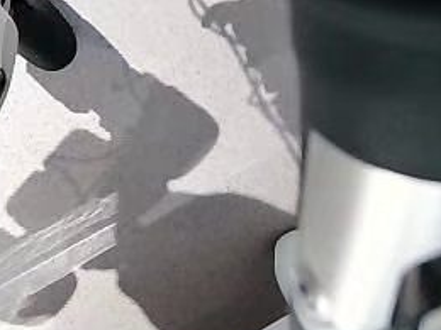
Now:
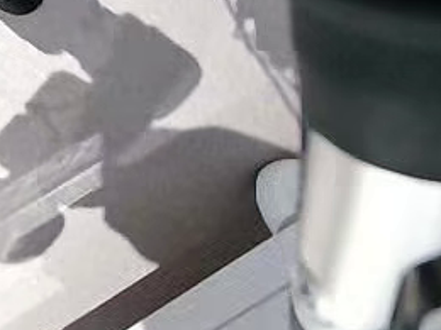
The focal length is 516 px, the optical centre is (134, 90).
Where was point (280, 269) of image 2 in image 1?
out of view
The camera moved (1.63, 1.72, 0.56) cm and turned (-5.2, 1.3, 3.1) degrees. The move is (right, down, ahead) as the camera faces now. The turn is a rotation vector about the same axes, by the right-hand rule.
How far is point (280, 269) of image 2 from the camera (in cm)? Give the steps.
In image 1: out of view, so can't triangulate
Estimated depth ≈ 64.9 cm
